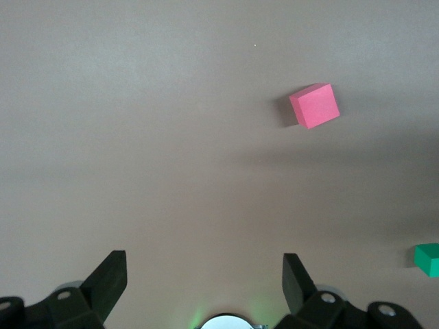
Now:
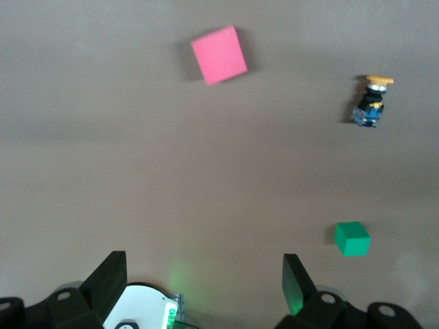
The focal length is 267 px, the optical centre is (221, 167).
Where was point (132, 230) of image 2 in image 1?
[226, 260]
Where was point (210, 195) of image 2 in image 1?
[297, 223]
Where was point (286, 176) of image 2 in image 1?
[365, 202]
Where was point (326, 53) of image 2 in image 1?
[395, 97]
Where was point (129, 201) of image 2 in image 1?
[226, 232]
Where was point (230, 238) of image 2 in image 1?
[314, 265]
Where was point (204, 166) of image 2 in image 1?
[293, 197]
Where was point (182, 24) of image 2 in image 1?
[280, 84]
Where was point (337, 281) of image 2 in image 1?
[422, 309]
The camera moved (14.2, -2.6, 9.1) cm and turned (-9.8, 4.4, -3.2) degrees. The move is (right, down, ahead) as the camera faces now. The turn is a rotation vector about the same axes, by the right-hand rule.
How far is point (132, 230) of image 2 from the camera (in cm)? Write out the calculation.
Same point in image 1: (226, 260)
Lens distortion: small
Corrected for the turn = (226, 260) rotated by (9.8, -4.4, 3.2) degrees = (202, 211)
Parallax in x = 202 - 132 = 70 px
Pixels from centre = 202 - 221 = -19 px
Depth = (focal length · move right - pixels from centre · move ahead) / parallax = (267 · 14.2 - (-19) · 9.1) / 70 = (3791.4 - (-172.9)) / 70 = 3964.3 / 70 = 56.6 cm
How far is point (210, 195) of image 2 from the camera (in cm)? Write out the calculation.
Same point in image 1: (297, 223)
Lens distortion: small
Corrected for the turn = (297, 223) rotated by (9.8, -4.4, 3.2) degrees = (272, 179)
Parallax in x = 272 - 210 = 62 px
Pixels from centre = 272 - 221 = 51 px
Depth = (focal length · move right - pixels from centre · move ahead) / parallax = (267 · 14.2 - 51 · 9.1) / 62 = (3791.4 - 464.1) / 62 = 3327.3 / 62 = 53.7 cm
